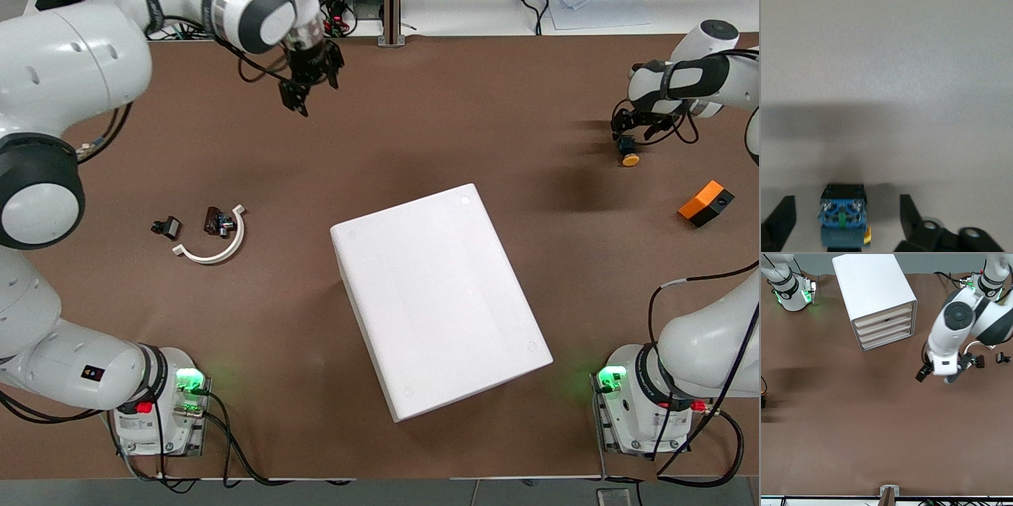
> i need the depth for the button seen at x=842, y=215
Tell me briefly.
0.143 meters.
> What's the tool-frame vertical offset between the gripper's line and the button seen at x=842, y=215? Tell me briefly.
Roughly 0.001 meters down.
